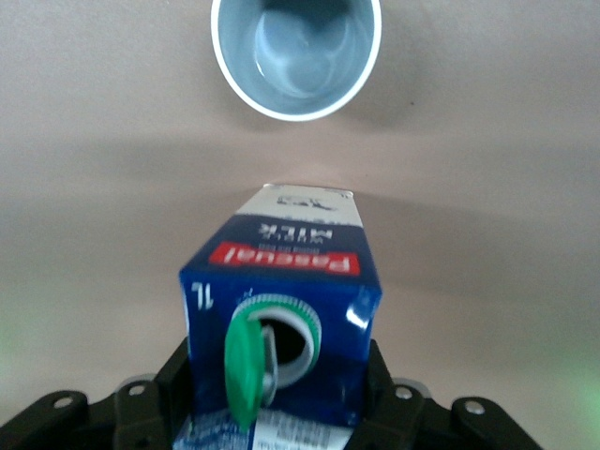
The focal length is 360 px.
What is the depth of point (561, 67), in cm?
25.4
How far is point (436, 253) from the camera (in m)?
0.316
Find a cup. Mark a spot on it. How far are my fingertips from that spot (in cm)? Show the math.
Where the fingertips would meet: pixel (280, 366), depth ~ 16.4 cm
Cup: pixel (296, 58), depth ~ 26.1 cm
Ahead = object depth - fingertip depth = 26.1 - 16.4 = 9.7 cm
Right of the fingertips ~ 0.6 cm
Down from the fingertips ~ -18.5 cm
Distance = sqrt(ahead**2 + right**2 + down**2) = sqrt(9.7**2 + 0.6**2 + (-18.5)**2) = 20.9 cm
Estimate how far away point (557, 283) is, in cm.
32.0
